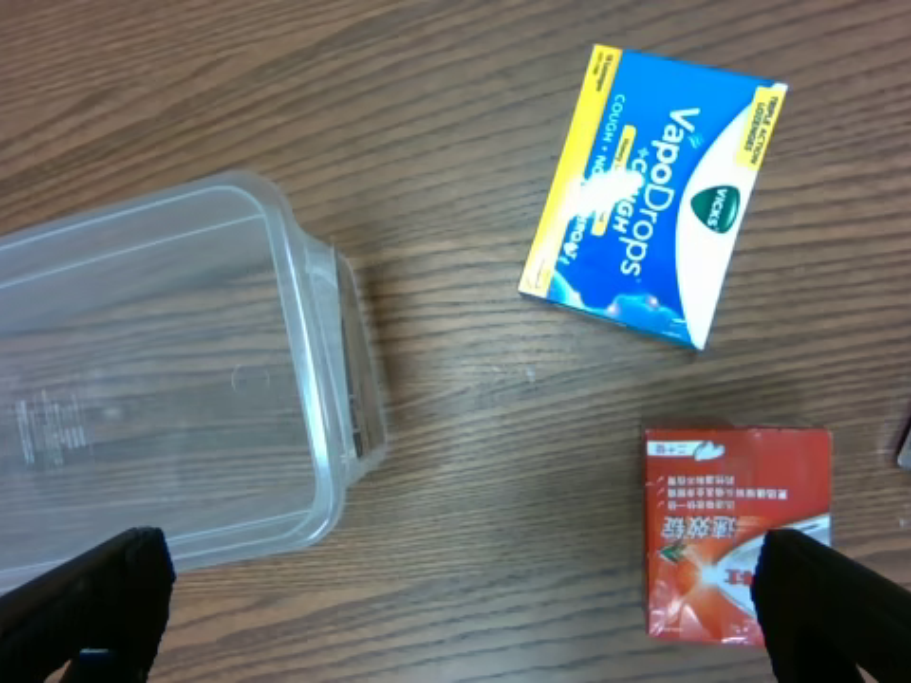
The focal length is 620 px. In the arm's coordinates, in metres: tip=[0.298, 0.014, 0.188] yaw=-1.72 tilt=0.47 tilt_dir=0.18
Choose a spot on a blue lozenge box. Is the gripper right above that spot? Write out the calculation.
Blue lozenge box: at (672, 126)
Where the gripper would land: (525, 420)
Gap right in the picture ≈ 0.063 m
Gap up in the picture ≈ 0.127 m
Picture right, in the arm's axes = (cos(yaw), sin(yaw)) = (cos(-1.72), sin(-1.72)) = (-0.149, -0.989)
Picture up, in the arm's axes = (-sin(yaw), cos(yaw)) = (0.989, -0.149)
Move = gap right × picture right + gap up × picture up = 0.063 × (-0.149, -0.989) + 0.127 × (0.989, -0.149) = (0.116, -0.081) m
New position = tip + move = (0.298, 0.014) + (0.116, -0.081) = (0.414, -0.067) m
Length of the move = √(0.116² + (-0.081)²) = 0.141 m
Lined up (within 0.02 m)? 0.141 ≥ 0.02, so no
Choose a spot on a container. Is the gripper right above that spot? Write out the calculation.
Container: at (114, 378)
Where the gripper would land: (525, 420)
Gap right in the picture ≈ -0.223 m
Gap up in the picture ≈ 0.017 m
Picture right, in the arm's axes = (cos(yaw), sin(yaw)) = (cos(-1.72), sin(-1.72)) = (-0.149, -0.989)
Picture up, in the arm's axes = (-sin(yaw), cos(yaw)) = (0.989, -0.149)
Move = gap right × picture right + gap up × picture up = -0.223 × (-0.149, -0.989) + 0.017 × (0.989, -0.149) = (0.050, 0.218) m
New position = tip + move = (0.298, 0.014) + (0.050, 0.218) = (0.348, 0.232) m
Length of the move = √(0.050² + 0.218²) = 0.224 m
Lined up (within 0.02 m)? 0.224 ≥ 0.02, so no
